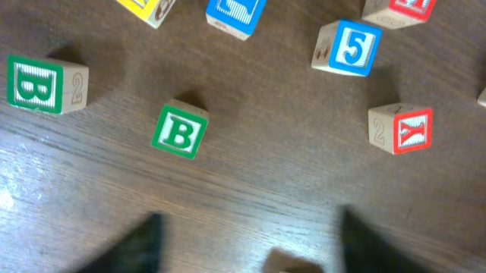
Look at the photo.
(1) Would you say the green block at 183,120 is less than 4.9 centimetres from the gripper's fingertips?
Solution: nope
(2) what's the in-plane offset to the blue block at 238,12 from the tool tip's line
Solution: It needs 0.2 centimetres left and 7.4 centimetres up.
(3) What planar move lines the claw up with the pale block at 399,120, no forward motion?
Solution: 11.2 centimetres right and 0.5 centimetres up should do it.
